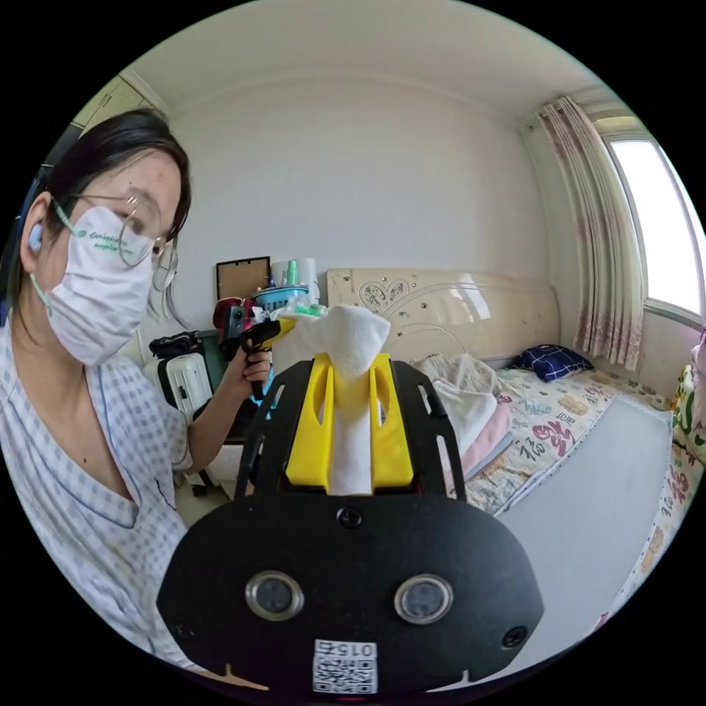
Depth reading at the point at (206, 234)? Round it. About 1.1 meters from the camera.
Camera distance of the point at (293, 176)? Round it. Roughly 1.1 meters from the viewpoint.
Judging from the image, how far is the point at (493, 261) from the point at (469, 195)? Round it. Just about 0.6 meters.
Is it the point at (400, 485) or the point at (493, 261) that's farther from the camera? The point at (493, 261) is further.
